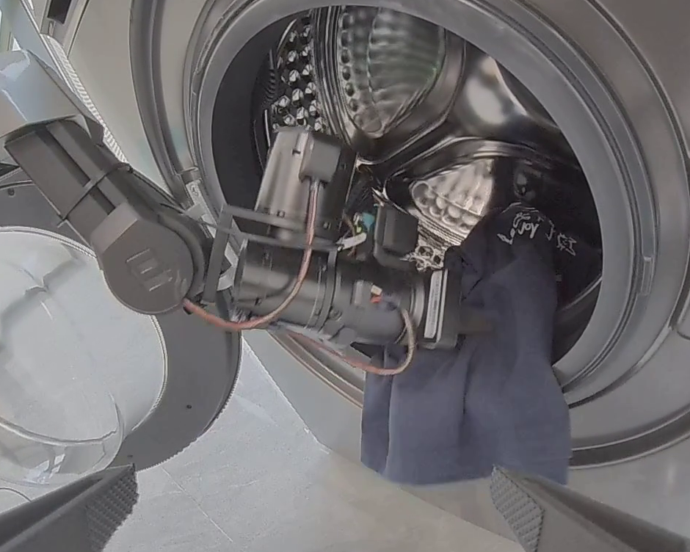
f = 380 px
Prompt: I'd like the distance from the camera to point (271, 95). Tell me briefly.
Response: Point (271, 95) sits about 29.5 cm away.

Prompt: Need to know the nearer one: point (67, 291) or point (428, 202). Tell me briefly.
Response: Going with point (67, 291).

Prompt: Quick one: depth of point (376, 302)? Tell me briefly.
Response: I'd estimate 22.8 cm.

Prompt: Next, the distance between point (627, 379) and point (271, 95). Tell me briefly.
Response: The distance is about 32.0 cm.

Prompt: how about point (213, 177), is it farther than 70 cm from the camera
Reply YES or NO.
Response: NO

